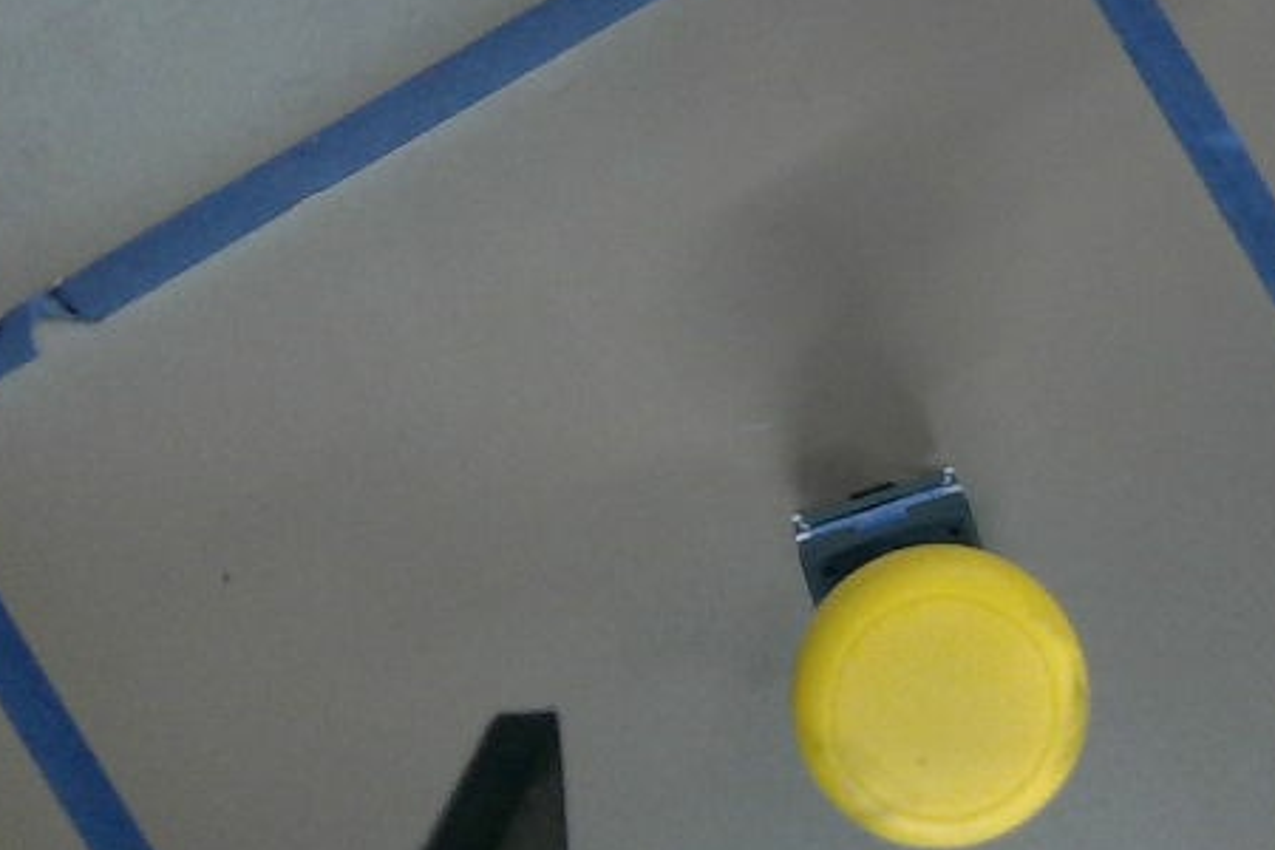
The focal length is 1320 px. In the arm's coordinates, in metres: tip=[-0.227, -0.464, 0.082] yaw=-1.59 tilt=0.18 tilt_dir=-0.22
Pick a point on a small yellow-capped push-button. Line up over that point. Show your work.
Small yellow-capped push-button: at (942, 684)
Where the gripper would land: (913, 723)
Error right in the picture ≈ 0.004 m
Error up in the picture ≈ 0.005 m
Picture right, in the arm's axes = (cos(yaw), sin(yaw)) = (cos(-1.59), sin(-1.59)) = (-0.019, -1.000)
Picture up, in the arm's axes = (-sin(yaw), cos(yaw)) = (1.000, -0.019)
Move = error right × picture right + error up × picture up = 0.004 × (-0.019, -1.000) + 0.005 × (1.000, -0.019) = (0.005, -0.004) m
New position = tip + move = (-0.227, -0.464) + (0.005, -0.004) = (-0.222, -0.468) m
Distance to move = √(0.005² + (-0.004)²) = 0.006 m
Already lined up (within 0.02 m)? 0.006 < 0.02, so yes
